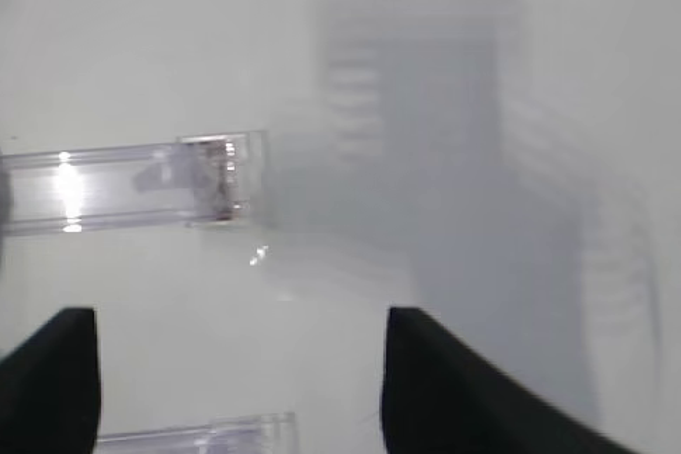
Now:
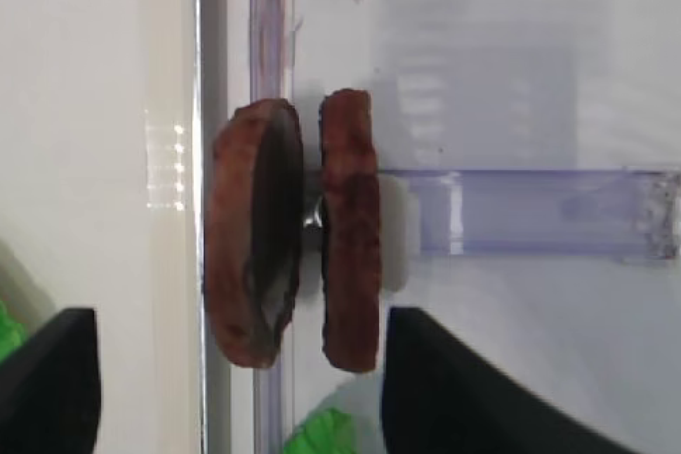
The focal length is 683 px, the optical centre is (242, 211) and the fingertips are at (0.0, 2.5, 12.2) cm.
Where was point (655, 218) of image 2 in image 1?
[211, 184]
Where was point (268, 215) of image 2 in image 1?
out of view
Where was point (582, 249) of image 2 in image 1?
[152, 218]
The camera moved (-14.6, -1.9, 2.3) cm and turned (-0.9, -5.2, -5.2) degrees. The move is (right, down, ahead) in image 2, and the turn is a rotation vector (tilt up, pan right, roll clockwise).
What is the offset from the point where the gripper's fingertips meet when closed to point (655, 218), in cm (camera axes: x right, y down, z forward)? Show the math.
Same point in image 1: (211, 184)
Lens distortion: small
With the camera's turn undone = (211, 184) rotated by (0.9, 5.2, 5.2) degrees = (276, 173)
Parallax in x = 276 - 655 = -379 px
Pixels from centre = 276 - 242 = 34 px
Depth = (focal length × move right - pixels from centre × move ahead) / parallax = (683 × (-14.6) - 34 × 2.3) / (-379) = (-9971.8 - 78.2) / (-379) = -10050 / (-379) = 26.5 cm
Right of the camera ≈ 15.8 cm
Down from the camera ≈ 0.3 cm
From the fingertips = (right, down, depth) - fingertips = (15.8, 0.3, 26.5) - (0.0, 2.5, 12.2) = (15.8, -2.2, 14.3) cm
Would the fingertips close on that exact spot? no
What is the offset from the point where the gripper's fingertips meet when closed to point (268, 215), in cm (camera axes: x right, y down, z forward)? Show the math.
Same point in image 1: out of view, so can't triangulate
Depth ≈ 20.8 cm
Right of the camera = (x - centre x) × depth / focal length = (268 - 242) × 20.8 / 683 = 0.8 cm
Down from the camera = (y - centre y) × depth / focal length = (215 - 211) × 20.8 / 683 = 0.1 cm
From the fingertips = (right, down, depth) - fingertips = (0.8, 0.1, 20.8) - (0.0, 2.5, 12.2) = (0.8, -2.4, 8.6) cm
Would the fingertips close on that exact spot? no
